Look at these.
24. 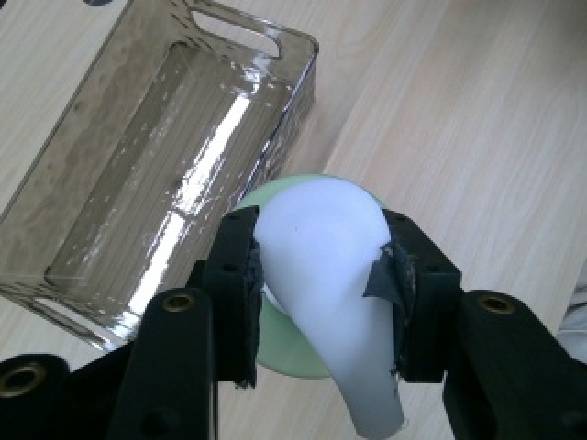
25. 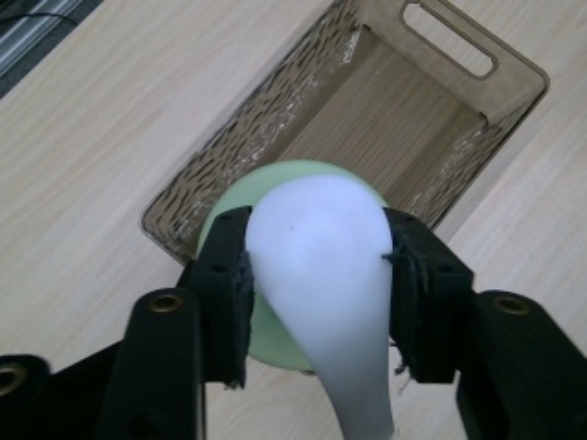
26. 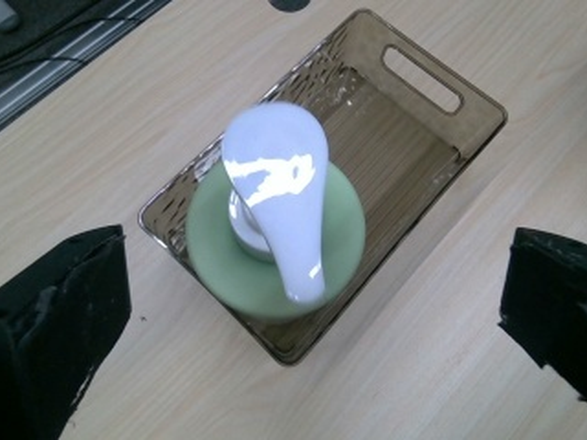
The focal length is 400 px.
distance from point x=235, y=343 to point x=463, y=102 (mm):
283
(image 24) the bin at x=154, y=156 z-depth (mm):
360
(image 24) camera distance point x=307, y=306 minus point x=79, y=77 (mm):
-290
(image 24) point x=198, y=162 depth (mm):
358
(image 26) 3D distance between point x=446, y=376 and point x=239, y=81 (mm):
338
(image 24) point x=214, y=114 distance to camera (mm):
366
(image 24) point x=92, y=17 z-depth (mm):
395
